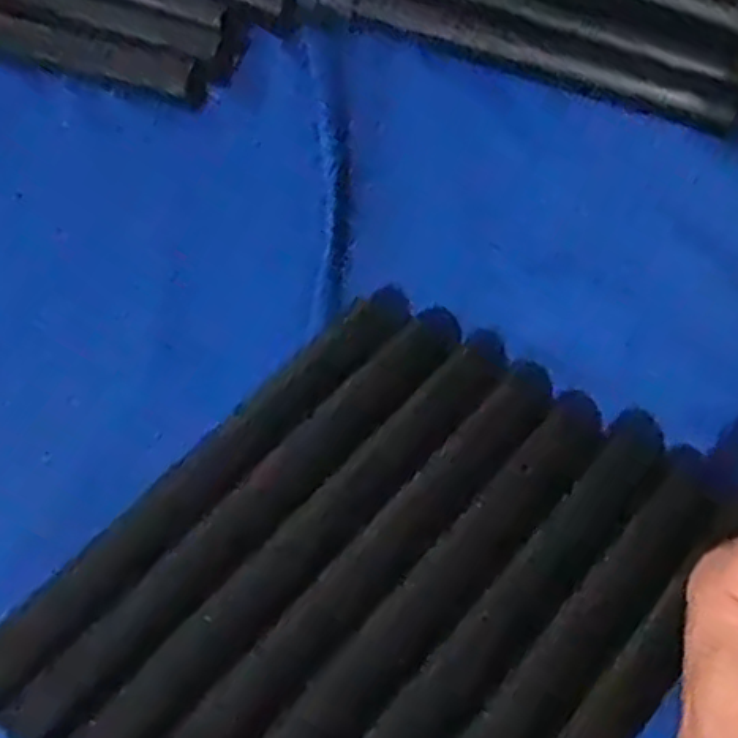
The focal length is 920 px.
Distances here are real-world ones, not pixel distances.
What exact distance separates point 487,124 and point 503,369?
15.7cm

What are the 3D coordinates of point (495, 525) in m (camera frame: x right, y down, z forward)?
(0.052, 0.064, 0.366)

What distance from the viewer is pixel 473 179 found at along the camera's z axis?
473mm

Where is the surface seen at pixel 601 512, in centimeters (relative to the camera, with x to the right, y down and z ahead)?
(9.5, 5.9, 36.4)

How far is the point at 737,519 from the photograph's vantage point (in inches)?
13.91

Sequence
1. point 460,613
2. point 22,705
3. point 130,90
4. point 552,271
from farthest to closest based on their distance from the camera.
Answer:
point 130,90 → point 552,271 → point 460,613 → point 22,705

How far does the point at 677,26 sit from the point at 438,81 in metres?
0.128

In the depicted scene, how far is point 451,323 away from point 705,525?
14.2cm

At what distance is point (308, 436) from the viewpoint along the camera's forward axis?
38.8 centimetres

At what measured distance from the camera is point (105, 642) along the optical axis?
340 mm

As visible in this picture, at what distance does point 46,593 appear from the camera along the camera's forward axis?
34.4 centimetres

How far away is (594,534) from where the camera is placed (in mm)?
361

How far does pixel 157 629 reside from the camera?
0.347m

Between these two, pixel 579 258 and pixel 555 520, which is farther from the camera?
pixel 579 258

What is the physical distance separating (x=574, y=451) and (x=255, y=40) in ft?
1.025

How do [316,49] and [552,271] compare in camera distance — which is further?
[316,49]

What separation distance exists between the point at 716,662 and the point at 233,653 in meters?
0.186

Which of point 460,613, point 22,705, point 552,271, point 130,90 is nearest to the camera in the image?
point 22,705

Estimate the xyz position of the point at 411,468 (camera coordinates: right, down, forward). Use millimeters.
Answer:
(18, 42, 381)

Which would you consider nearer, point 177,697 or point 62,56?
point 177,697

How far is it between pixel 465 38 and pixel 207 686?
374 millimetres

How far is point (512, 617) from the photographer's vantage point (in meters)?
0.351

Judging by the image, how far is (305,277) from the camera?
1.480 feet
